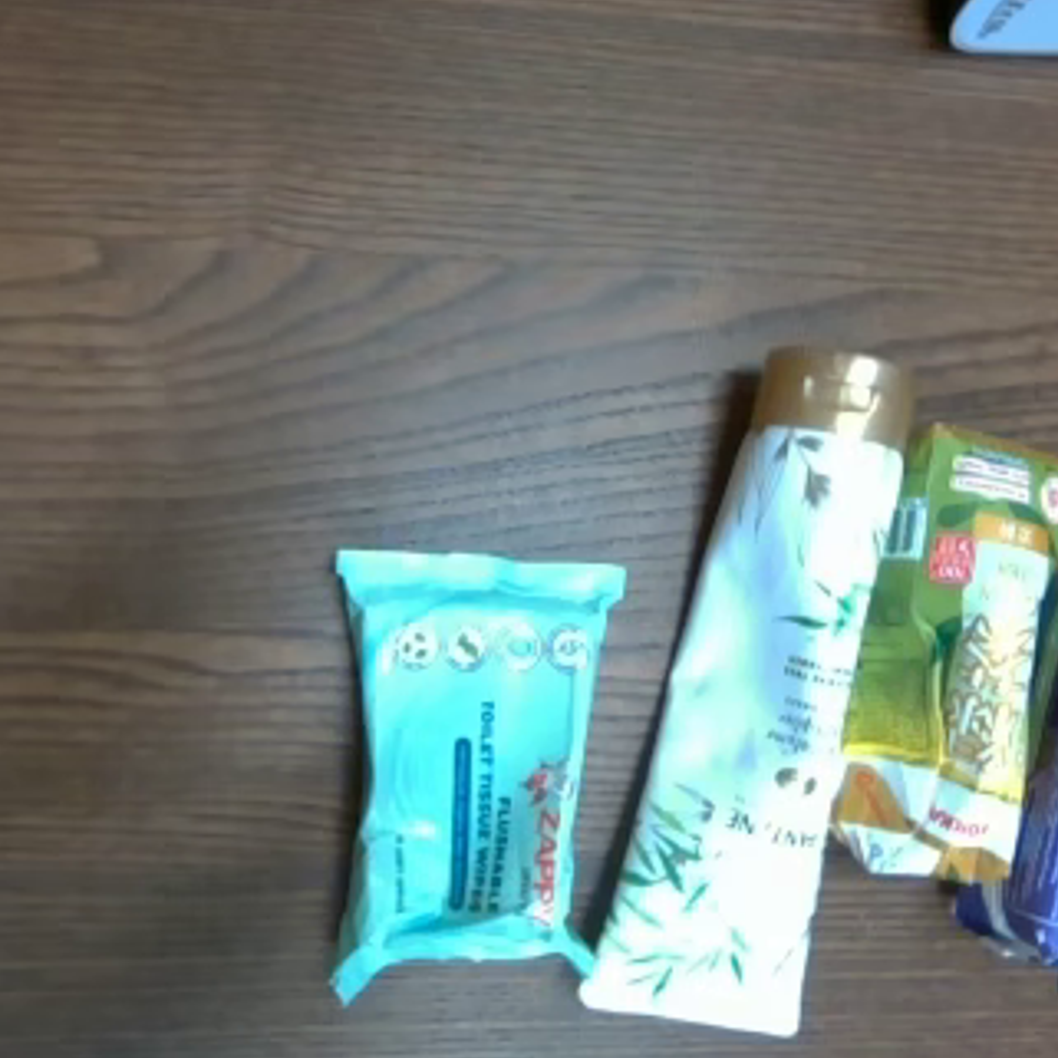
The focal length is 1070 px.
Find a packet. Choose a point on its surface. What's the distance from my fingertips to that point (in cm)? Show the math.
Where the fingertips would meet: pixel (477, 913), depth ≈ 9.5 cm
Packet: pixel (476, 627), depth ≈ 31.7 cm
Ahead = object depth - fingertip depth = 31.7 - 9.5 = 22.2 cm
Right of the fingertips ≈ -0.3 cm
Down from the fingertips ≈ -0.6 cm
Distance = √(ahead² + right² + down²) = √(22.2² + (-0.3)² + (-0.6)²) = 22.2 cm
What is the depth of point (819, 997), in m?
0.349
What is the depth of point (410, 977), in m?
0.330
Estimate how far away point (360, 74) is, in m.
0.352
